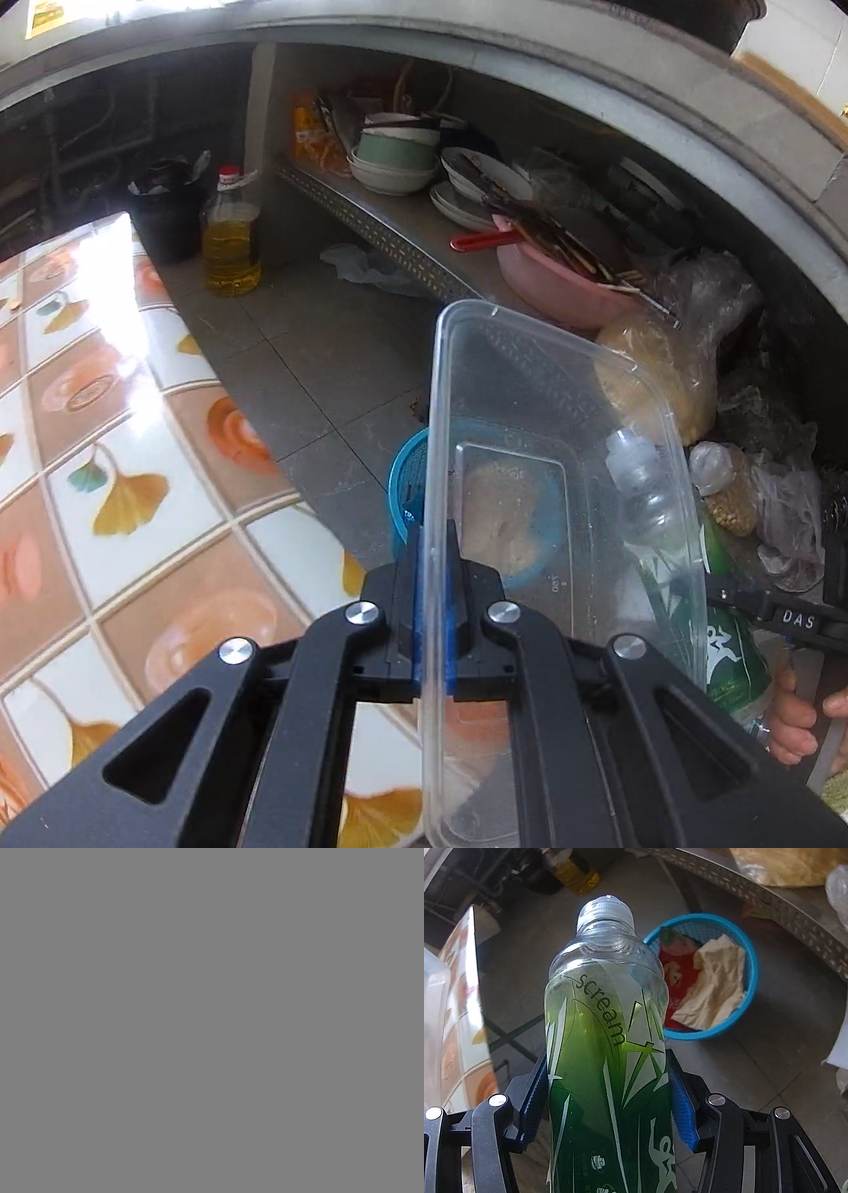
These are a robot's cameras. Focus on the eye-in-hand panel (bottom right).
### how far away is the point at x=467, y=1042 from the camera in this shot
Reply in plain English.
The camera is separated from the point at x=467, y=1042 by 23.0 centimetres.

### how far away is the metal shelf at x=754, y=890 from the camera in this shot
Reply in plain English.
The camera is separated from the metal shelf at x=754, y=890 by 22.5 centimetres.

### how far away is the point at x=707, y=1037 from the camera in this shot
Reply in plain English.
The camera is separated from the point at x=707, y=1037 by 35.4 centimetres.

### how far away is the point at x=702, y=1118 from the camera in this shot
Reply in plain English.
The camera is separated from the point at x=702, y=1118 by 7.6 centimetres.

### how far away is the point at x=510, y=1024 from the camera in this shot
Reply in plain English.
The camera is separated from the point at x=510, y=1024 by 95.5 centimetres.

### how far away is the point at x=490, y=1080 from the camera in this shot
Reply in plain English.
The camera is separated from the point at x=490, y=1080 by 20.1 centimetres.

